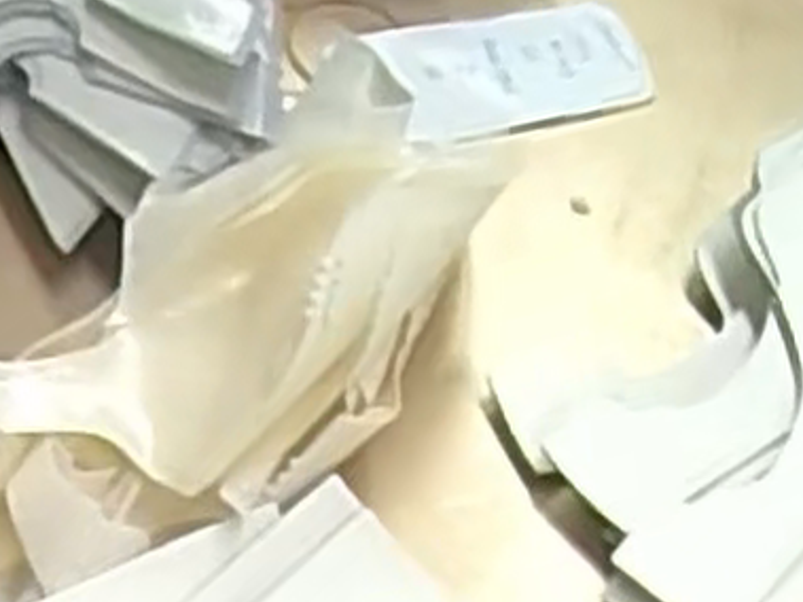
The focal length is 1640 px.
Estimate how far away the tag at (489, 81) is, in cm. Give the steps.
Edge pixels: (394, 82), (641, 48)
True size ≈ 8.1 cm
Size in pixels = √((641 − 394)² + (82 − 48)²) = 249 px
Depth = focal length × true size ÷ size in pixels = 1640 × 8.1 ÷ 249 = 53.3 cm
